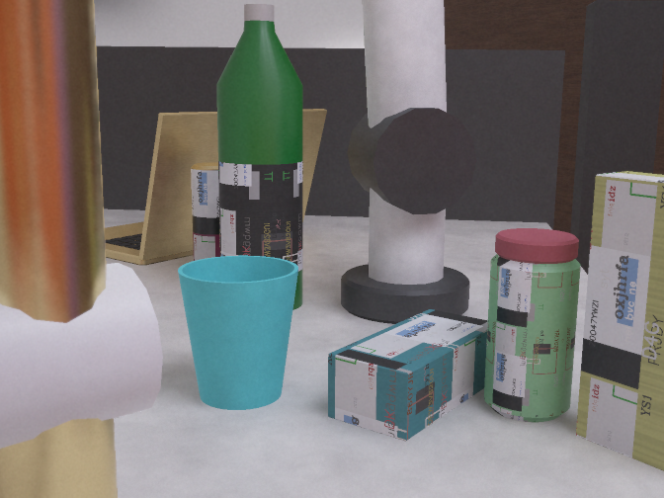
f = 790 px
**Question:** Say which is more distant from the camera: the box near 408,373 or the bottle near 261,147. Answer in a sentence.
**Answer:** Depth comparison of the box near 408,373 and the bottle near 261,147: the farther is the bottle.

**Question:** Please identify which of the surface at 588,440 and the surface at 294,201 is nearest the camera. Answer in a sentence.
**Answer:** Checking the surface at 588,440 against the surface at 294,201, the one with less depth is the surface at 588,440.

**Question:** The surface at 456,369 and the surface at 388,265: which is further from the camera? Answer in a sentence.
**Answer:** Of the surface at 456,369 and the surface at 388,265, the one with the larger depth is the surface at 388,265.

